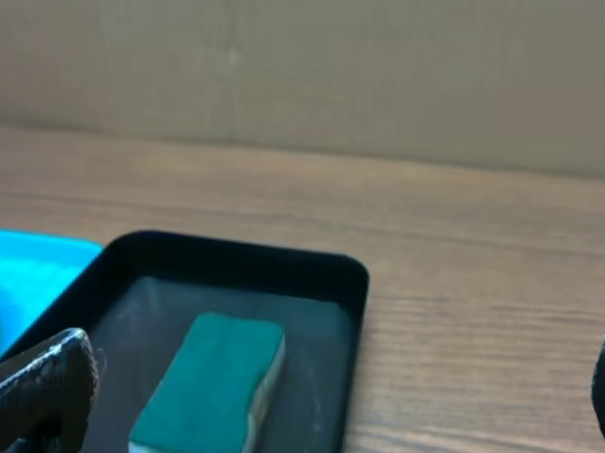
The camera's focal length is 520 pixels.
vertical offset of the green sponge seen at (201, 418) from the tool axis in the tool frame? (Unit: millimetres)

You'd move 149 mm down.

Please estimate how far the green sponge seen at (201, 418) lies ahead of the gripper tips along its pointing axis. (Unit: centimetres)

Roughly 11.0 cm.

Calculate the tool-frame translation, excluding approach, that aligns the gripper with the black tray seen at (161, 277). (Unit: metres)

Shift 0.138 m left and 0.168 m down.

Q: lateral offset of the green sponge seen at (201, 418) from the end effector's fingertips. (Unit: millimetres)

Best guess: 70 mm left.

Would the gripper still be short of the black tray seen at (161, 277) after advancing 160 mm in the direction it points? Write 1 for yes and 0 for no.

1

